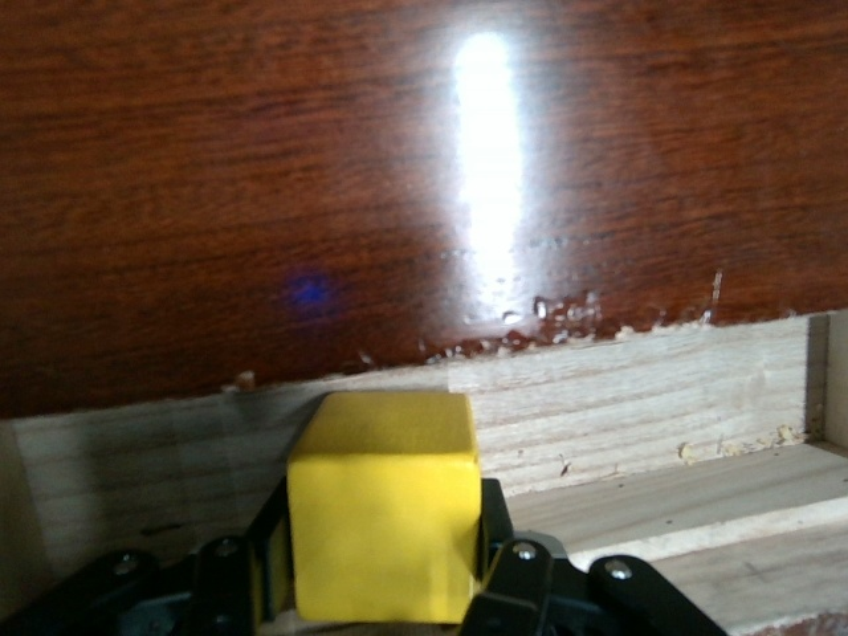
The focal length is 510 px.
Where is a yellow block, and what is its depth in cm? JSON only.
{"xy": [384, 464], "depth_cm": 12.7}
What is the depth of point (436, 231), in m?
0.088
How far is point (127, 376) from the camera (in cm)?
8.3
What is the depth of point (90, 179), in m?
0.079
